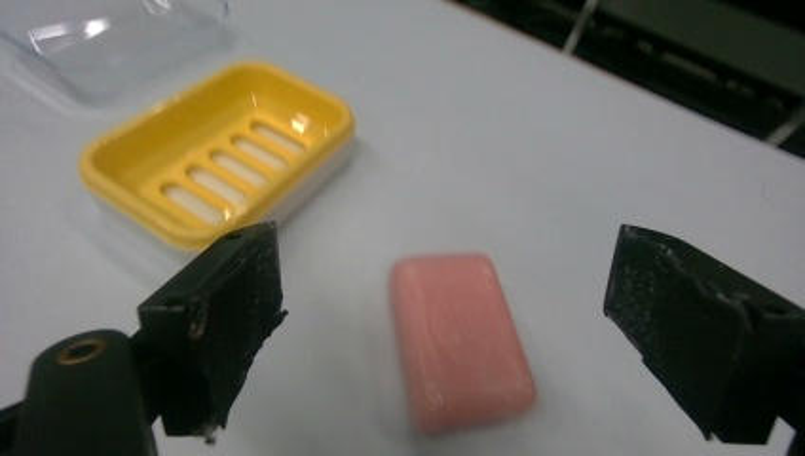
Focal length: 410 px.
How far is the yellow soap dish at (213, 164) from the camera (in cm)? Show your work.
Real size ≈ 13.1 cm
Opposite edges: (123, 212), (339, 100)
Size in the image = √((339 − 123)² + (212 − 100)²) = 243 px
Depth = focal length × real size ÷ size in the image = 410 × 13.1 ÷ 243 = 22.1 cm
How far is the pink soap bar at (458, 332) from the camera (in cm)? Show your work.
Real size ≈ 7.6 cm
Opposite edges: (443, 257), (477, 422)
Size in the image = √((477 − 443)² + (422 − 257)²) = 168 px
Depth = focal length × real size ÷ size in the image = 410 × 7.6 ÷ 168 = 18.5 cm
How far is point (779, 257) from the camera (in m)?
0.29
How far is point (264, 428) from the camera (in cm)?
17.4
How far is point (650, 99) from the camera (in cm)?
38.9
